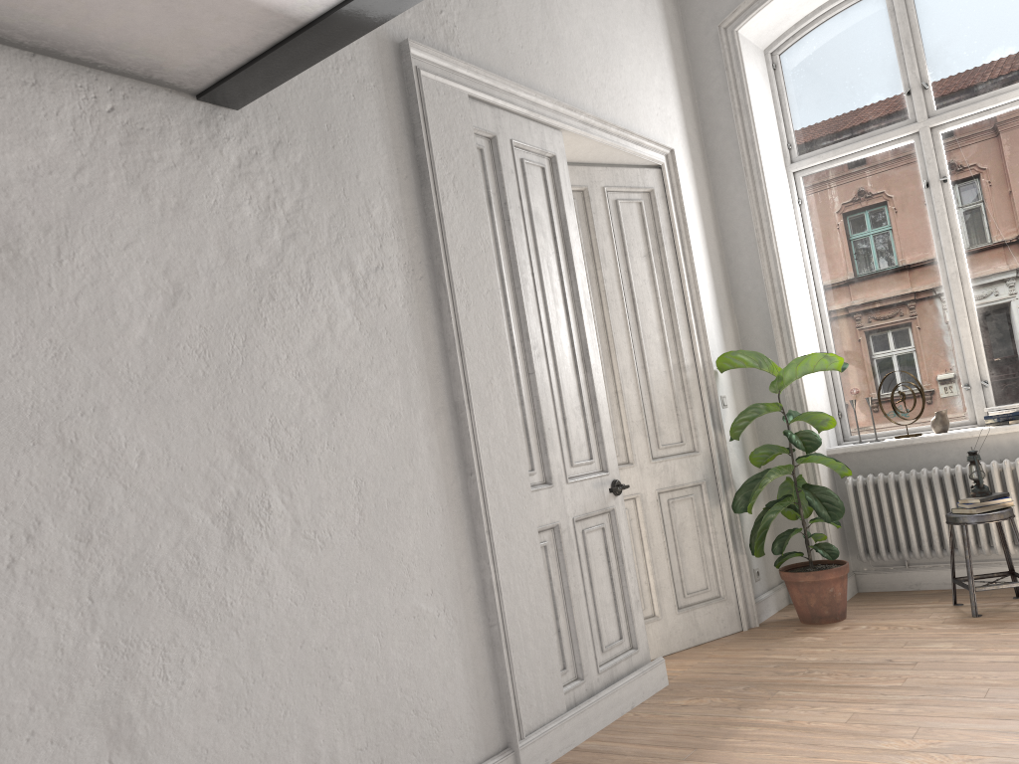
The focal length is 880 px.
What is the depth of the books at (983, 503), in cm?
483.5
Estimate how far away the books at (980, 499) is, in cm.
483.6
